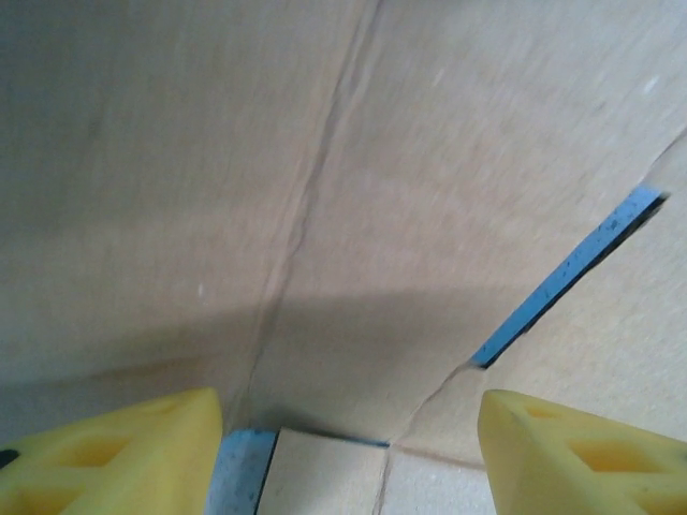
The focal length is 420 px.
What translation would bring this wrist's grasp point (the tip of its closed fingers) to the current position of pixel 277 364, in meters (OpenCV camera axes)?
(-0.017, -0.008, 0.009)

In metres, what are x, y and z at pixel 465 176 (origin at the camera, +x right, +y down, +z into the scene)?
(0.021, -0.014, 0.073)

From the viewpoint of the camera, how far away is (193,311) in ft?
0.294

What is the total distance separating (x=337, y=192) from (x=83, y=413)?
0.089 meters

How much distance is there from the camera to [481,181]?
0.243 ft

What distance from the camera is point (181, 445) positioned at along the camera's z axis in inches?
2.93

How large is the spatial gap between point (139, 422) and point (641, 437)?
0.085 metres

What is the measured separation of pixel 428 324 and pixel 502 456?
3.0 cm

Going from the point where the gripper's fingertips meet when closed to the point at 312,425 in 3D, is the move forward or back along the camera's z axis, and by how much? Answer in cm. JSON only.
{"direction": "forward", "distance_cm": 2.8}

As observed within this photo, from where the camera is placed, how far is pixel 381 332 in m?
0.097

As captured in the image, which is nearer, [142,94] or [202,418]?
[142,94]

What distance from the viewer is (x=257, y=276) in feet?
0.279

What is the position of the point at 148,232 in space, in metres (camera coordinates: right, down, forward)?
(-0.036, -0.005, 0.077)

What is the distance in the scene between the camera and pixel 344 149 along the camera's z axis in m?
0.070

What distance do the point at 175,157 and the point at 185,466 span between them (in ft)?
0.182

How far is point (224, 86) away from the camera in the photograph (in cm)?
6.4

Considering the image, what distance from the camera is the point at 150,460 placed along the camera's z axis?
64mm

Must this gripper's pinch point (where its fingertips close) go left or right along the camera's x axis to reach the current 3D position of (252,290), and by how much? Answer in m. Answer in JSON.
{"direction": "left", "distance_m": 0.020}

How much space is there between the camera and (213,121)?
0.067 metres

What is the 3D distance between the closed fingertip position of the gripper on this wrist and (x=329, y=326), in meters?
0.019

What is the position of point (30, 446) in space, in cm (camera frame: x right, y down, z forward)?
(-5.0, 3.0, 6.6)

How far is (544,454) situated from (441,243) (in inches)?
1.56
